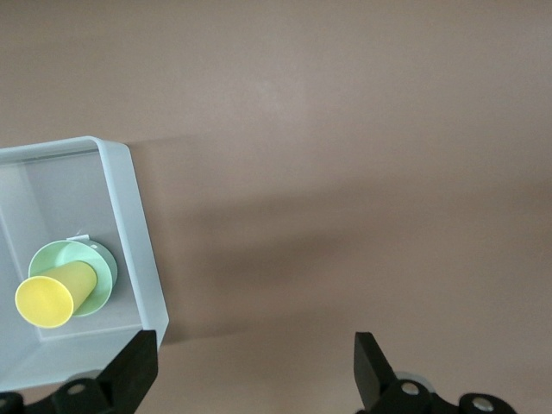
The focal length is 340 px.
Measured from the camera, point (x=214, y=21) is 455 mm away.
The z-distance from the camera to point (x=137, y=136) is 489 mm.
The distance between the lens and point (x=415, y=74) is 478 mm.
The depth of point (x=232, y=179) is 508 mm.
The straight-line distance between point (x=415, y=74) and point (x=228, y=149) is 291 mm.
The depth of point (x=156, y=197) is 512 mm.
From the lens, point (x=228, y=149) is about 497 mm away.
